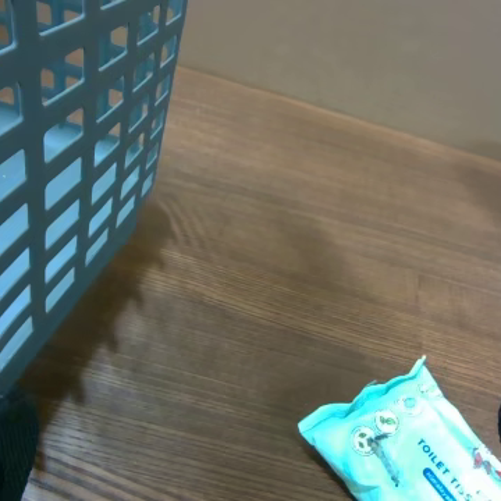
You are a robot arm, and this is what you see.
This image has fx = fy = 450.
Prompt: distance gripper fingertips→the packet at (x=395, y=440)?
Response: 15.7 cm

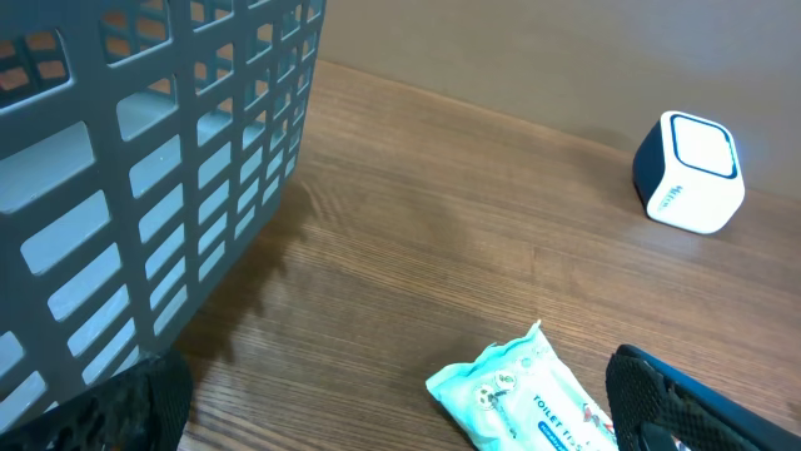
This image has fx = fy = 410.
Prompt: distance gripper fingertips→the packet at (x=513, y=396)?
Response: 15.3 cm

